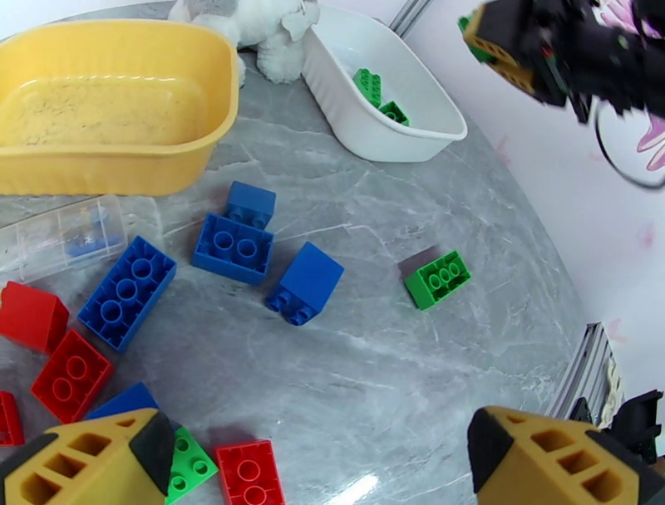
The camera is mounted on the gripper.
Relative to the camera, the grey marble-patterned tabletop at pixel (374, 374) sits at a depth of 24.6 cm.
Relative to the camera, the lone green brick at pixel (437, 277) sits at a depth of 28.6 cm.
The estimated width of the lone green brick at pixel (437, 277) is 3.4 cm.
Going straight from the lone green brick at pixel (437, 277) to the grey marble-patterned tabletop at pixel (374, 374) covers 9.9 cm.
